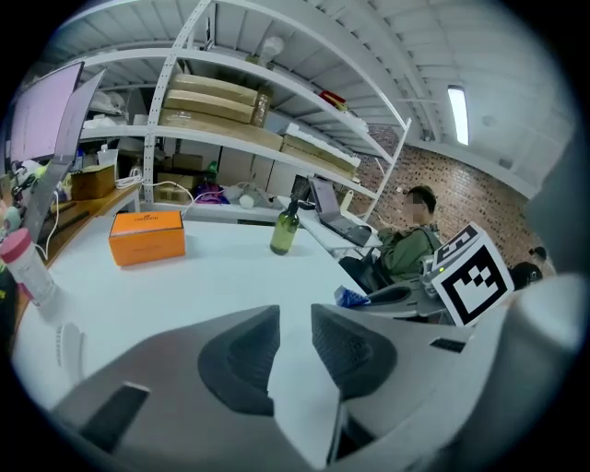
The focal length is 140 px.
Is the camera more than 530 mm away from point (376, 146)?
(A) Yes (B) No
(A)

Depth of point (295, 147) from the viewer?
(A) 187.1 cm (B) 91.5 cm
(B)

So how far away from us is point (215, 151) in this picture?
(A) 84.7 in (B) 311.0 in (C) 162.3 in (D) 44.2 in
(A)

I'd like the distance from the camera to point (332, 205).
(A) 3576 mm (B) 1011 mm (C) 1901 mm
(B)

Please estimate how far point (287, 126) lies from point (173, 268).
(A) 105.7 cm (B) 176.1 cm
(A)

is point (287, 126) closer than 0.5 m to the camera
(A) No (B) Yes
(A)

